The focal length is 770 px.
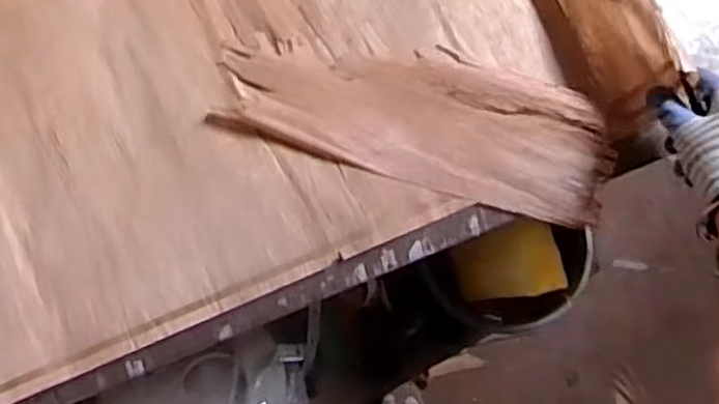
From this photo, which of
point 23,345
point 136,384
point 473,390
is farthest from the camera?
point 473,390

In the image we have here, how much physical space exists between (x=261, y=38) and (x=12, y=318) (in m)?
0.335

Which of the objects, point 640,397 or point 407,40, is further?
point 640,397

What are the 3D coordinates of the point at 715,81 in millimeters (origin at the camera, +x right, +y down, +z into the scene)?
(303, -103, 651)

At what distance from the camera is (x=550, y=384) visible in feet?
4.758

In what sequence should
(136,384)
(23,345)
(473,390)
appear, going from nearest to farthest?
(23,345) < (136,384) < (473,390)

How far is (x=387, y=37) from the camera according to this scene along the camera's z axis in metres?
0.725

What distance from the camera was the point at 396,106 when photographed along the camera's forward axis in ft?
2.339

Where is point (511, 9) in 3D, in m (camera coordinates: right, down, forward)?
(0.145, -0.183, 0.729)

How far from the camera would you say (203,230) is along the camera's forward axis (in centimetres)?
68.9

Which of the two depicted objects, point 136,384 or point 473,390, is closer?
point 136,384

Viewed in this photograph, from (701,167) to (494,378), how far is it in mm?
903

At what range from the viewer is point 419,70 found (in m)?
0.719

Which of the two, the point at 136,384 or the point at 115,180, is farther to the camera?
the point at 136,384

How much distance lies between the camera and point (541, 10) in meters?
0.730

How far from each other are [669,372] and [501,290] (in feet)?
2.756

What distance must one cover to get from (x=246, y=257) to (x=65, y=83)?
0.771ft

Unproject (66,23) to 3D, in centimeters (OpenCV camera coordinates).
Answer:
(-27.7, -16.9, 72.5)

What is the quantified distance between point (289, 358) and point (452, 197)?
0.914ft

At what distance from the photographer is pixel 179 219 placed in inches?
27.15

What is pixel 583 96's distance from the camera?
0.698 metres

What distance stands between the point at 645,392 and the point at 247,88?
3.603ft

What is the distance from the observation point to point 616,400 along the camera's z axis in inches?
56.78
